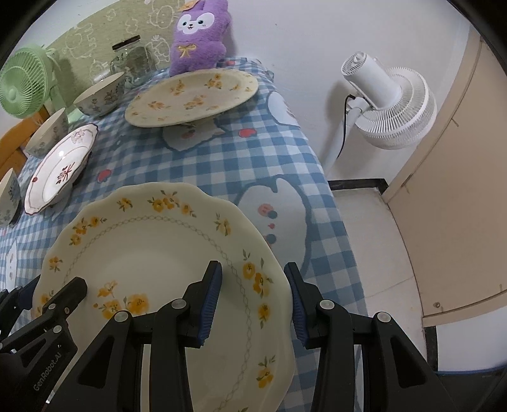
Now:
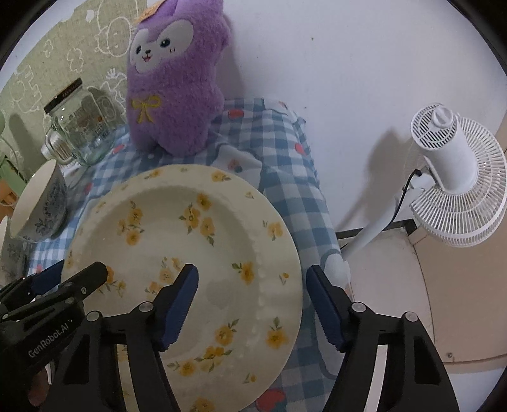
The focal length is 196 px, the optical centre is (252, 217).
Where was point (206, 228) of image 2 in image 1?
[218, 84]
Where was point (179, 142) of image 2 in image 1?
[201, 67]
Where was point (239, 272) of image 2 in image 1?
[232, 89]
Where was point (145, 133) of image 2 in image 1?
[183, 63]
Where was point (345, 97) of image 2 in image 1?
[300, 58]
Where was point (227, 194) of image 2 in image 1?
[228, 72]
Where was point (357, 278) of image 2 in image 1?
hidden
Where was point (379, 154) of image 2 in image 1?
[333, 102]
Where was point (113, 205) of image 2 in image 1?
[168, 82]
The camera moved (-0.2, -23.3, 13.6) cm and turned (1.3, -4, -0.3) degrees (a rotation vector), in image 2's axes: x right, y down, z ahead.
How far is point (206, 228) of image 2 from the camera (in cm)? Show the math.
Match in image 1: (218, 84)
Lens distortion: too large to triangulate
Depth ≈ 15.1 cm
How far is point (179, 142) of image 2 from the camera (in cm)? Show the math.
Match in image 1: (201, 67)
Lens distortion: too large to triangulate
Depth ≈ 19.8 cm
